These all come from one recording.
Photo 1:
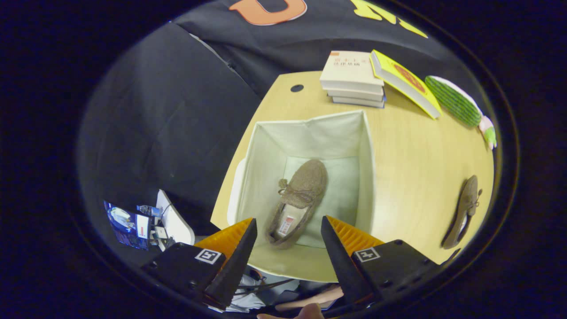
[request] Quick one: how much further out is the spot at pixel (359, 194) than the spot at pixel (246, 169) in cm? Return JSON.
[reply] {"value_cm": 4.0}
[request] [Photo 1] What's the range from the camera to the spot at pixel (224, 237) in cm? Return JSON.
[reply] {"value_cm": 9.6}
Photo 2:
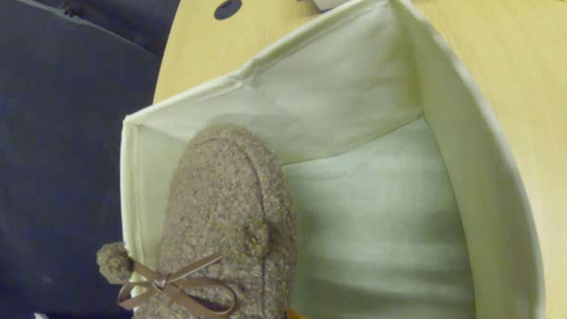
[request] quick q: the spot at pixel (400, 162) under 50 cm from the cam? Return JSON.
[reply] {"value": true}
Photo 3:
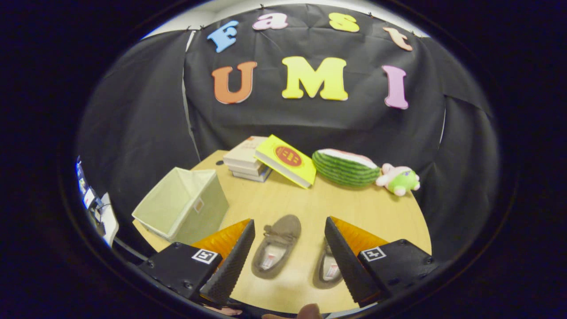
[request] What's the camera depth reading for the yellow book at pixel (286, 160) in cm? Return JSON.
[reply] {"value_cm": 58.0}
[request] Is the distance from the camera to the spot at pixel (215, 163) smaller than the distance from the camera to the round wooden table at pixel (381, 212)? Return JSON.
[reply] {"value": false}
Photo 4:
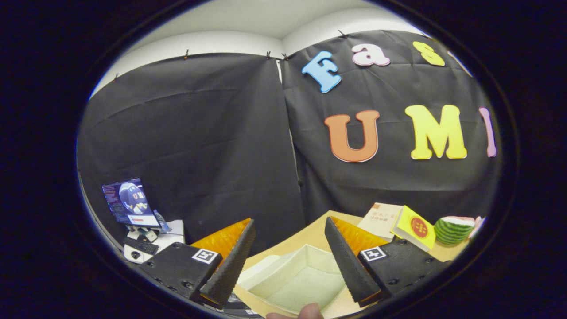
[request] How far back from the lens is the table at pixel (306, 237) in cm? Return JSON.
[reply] {"value_cm": 62.1}
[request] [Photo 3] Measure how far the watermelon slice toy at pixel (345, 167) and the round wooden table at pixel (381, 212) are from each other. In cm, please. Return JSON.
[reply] {"value_cm": 23.5}
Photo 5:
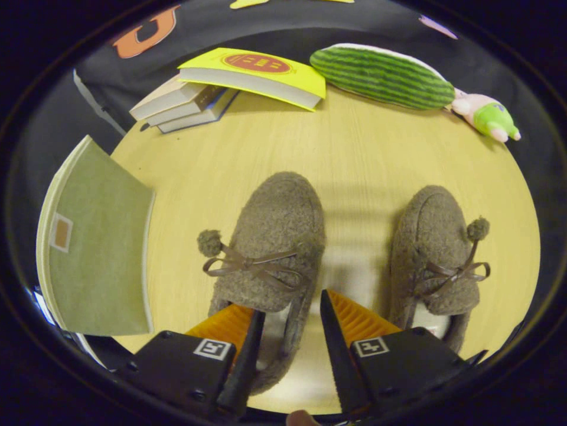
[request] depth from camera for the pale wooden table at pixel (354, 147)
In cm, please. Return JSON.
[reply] {"value_cm": 24.5}
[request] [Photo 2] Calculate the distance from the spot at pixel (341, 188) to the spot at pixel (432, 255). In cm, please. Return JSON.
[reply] {"value_cm": 10.9}
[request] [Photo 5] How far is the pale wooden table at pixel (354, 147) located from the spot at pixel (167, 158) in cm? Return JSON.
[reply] {"value_cm": 34.9}
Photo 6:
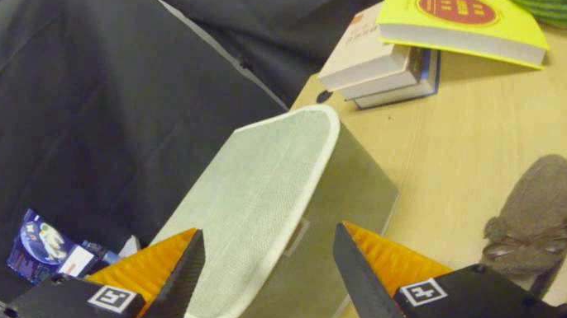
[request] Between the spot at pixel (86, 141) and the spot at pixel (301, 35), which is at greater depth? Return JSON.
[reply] {"value": "spot at pixel (86, 141)"}
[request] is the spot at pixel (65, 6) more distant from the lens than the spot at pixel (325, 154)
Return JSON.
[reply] {"value": true}
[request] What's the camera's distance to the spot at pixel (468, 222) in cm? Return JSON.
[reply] {"value_cm": 23.4}
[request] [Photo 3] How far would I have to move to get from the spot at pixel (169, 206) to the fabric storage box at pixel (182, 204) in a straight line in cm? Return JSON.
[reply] {"value_cm": 6.9}
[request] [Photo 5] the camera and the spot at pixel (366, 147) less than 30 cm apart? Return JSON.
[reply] {"value": true}
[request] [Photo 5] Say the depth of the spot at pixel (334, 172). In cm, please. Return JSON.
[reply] {"value_cm": 23.3}
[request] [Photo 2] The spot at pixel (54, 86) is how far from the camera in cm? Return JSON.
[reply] {"value_cm": 58.5}
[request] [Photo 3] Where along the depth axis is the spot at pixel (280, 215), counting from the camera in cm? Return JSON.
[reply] {"value_cm": 44.2}
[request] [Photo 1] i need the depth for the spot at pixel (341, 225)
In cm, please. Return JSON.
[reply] {"value_cm": 11.7}
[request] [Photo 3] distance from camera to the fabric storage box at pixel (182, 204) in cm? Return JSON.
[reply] {"value_cm": 41.7}
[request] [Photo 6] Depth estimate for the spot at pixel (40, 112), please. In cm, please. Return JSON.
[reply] {"value_cm": 76.1}
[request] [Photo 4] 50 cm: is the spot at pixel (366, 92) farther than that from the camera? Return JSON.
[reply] {"value": true}
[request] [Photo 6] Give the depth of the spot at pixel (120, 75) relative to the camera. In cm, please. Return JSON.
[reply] {"value_cm": 87.4}
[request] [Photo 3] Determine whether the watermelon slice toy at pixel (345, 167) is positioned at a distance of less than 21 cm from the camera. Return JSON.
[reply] {"value": false}
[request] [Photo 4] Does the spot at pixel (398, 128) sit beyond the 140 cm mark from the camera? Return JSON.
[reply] {"value": false}
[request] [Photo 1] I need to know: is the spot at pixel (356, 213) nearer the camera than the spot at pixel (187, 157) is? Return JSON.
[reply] {"value": true}
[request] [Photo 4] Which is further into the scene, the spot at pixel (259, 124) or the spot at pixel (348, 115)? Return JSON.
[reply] {"value": "spot at pixel (259, 124)"}
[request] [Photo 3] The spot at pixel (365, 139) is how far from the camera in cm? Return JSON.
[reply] {"value_cm": 68.7}
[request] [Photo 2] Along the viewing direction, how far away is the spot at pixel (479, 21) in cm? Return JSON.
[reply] {"value_cm": 25.8}
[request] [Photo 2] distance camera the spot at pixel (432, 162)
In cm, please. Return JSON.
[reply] {"value_cm": 24.3}
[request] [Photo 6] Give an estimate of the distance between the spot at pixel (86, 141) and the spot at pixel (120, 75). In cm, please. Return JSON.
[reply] {"value_cm": 33.7}
